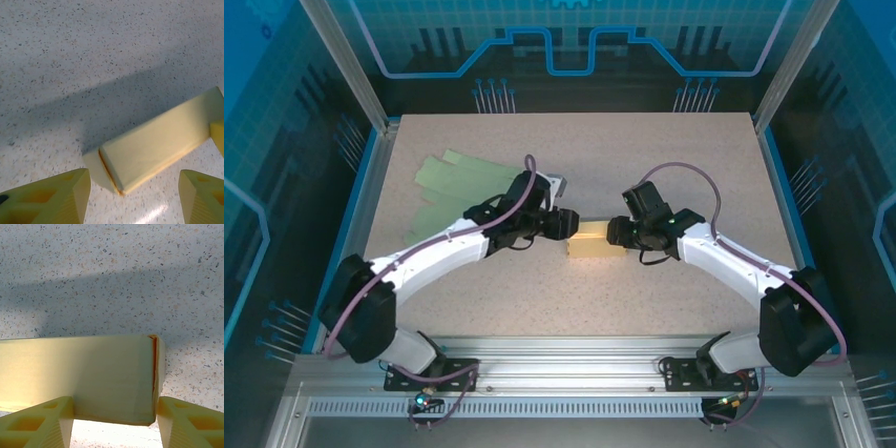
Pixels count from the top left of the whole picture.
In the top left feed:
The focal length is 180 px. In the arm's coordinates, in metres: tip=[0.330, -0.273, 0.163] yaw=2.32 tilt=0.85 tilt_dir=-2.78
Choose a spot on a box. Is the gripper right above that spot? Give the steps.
Box: pixel (160, 140)
Spot straight below the gripper: (109, 174)
Error right in the picture ≈ 0.044 m
Error up in the picture ≈ 0.028 m
Picture right, in the arm's axes = (cos(yaw), sin(yaw)) = (cos(2.32), sin(2.32)) = (-0.681, 0.732)
Picture up, in the arm's axes = (-sin(yaw), cos(yaw)) = (-0.732, -0.681)
Move = error right × picture right + error up × picture up = 0.044 × (-0.681, 0.732) + 0.028 × (-0.732, -0.681) = (-0.050, 0.013) m
Goal = tip + move = (0.330, -0.273) + (-0.050, 0.013) = (0.280, -0.260) m
Distance to move = √((-0.050)² + 0.013²) = 0.052 m
Lined up (within 0.02 m)? 0.052 ≥ 0.02, so no
